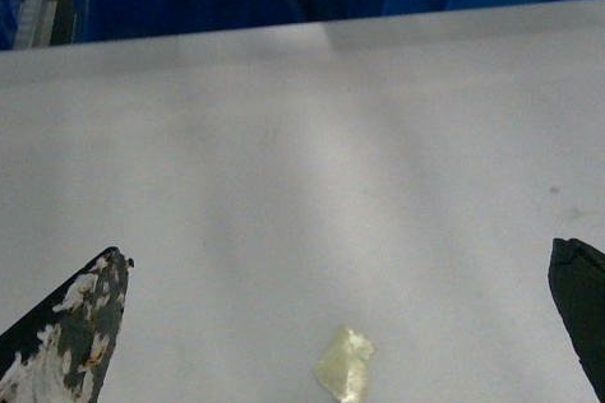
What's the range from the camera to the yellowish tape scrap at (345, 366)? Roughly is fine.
0.24m
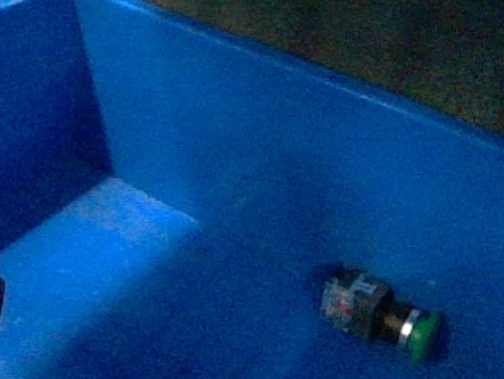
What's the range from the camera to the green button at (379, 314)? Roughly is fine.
0.43m
